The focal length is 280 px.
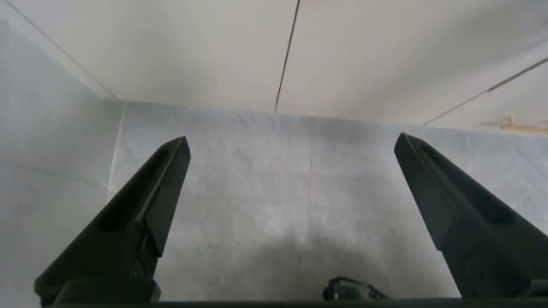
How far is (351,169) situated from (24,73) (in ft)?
2.478

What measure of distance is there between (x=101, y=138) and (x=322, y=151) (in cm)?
58.9

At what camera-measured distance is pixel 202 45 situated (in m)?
0.421

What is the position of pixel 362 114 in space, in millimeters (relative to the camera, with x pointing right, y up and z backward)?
(213, 110, -630)

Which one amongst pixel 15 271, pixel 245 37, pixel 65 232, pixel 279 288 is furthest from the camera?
pixel 279 288

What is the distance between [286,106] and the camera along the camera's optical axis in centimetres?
62.1

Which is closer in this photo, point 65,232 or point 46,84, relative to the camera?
point 46,84

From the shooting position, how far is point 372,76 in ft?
1.538

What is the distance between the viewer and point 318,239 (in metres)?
0.745

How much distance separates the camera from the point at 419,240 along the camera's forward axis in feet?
2.500

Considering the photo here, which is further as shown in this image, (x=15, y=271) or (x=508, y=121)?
(x=508, y=121)

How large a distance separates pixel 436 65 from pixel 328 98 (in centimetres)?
20.5

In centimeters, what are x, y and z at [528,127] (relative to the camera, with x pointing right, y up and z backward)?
(61.2, 8.4, -62.7)

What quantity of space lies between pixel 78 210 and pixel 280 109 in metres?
0.527

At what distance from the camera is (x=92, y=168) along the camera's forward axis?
2.194ft

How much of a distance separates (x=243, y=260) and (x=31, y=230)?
17.87 inches

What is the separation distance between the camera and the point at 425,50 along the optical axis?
38.7 centimetres

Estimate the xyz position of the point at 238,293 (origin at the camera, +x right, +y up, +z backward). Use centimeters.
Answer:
(-8.1, -33.5, -70.0)

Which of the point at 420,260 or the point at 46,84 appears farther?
the point at 420,260

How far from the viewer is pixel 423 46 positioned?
1.244 ft

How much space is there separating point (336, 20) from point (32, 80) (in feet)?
1.672

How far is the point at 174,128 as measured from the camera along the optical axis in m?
0.784

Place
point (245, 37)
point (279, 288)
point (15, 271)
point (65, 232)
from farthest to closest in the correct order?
1. point (279, 288)
2. point (65, 232)
3. point (15, 271)
4. point (245, 37)
